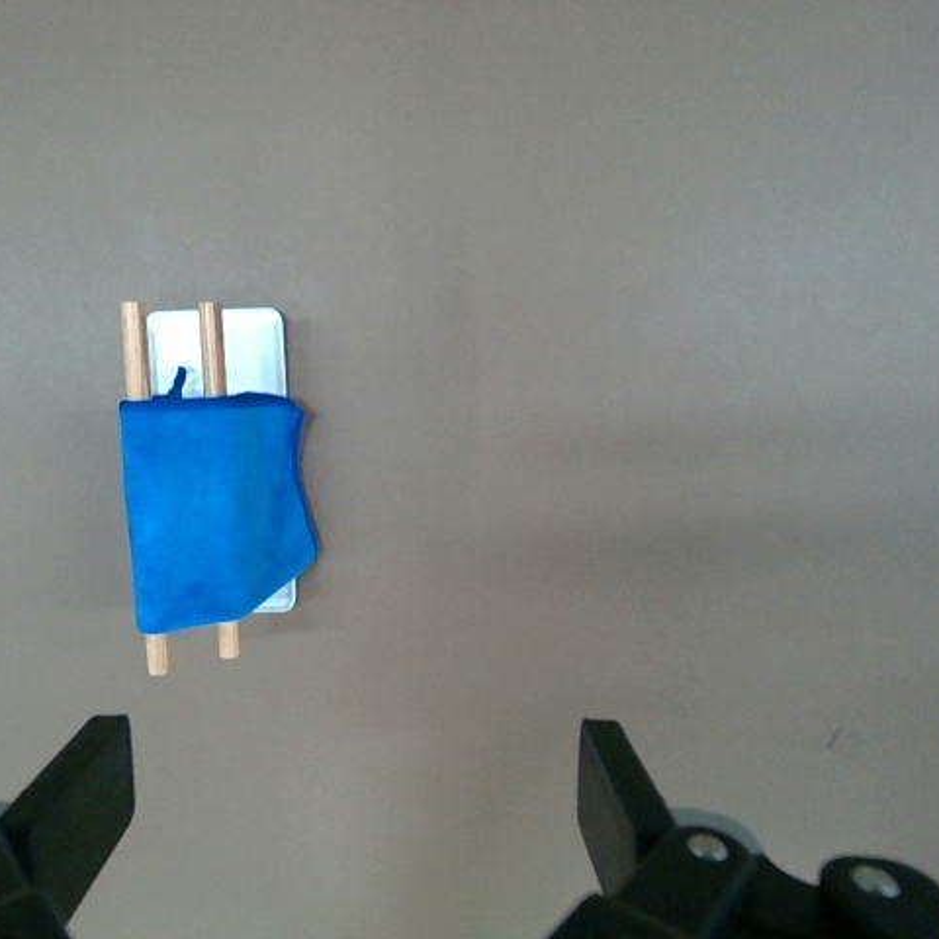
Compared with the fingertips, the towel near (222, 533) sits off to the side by 0.109 m left.
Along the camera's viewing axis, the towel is 0.498 m out.
